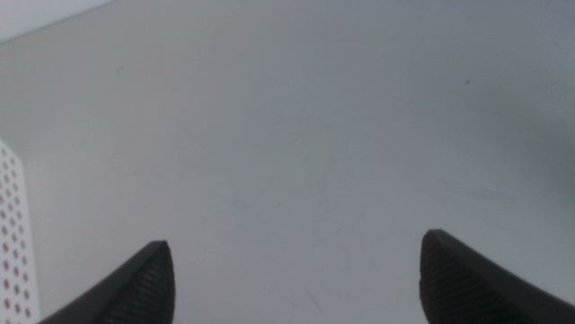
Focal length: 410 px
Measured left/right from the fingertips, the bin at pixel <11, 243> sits 23.3 centimetres to the left.
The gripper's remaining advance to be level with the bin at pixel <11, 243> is 19.2 centimetres.
